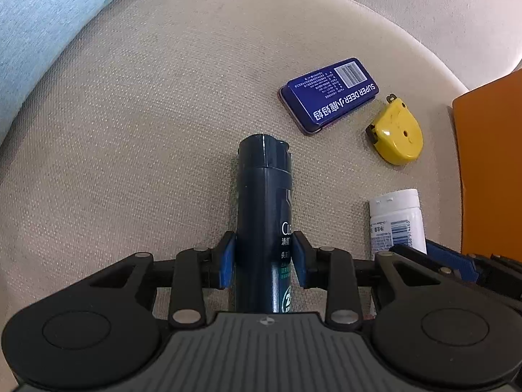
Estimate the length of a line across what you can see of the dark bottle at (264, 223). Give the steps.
Actual size ≈ 2.8 cm
Edges: (237, 223), (290, 224)
Size in pixels = sqrt((290 - 237)^2 + (224 - 223)^2) = 53 px
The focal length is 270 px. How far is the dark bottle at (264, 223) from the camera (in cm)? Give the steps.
Depth = focal length * actual size / size in pixels = 270 * 2.8 / 53 = 14.3 cm
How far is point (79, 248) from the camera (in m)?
0.132
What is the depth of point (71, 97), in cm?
15.0
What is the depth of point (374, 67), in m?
0.254
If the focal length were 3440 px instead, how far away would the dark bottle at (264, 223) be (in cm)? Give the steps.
Depth = focal length * actual size / size in pixels = 3440 * 2.8 / 53 = 181.7 cm
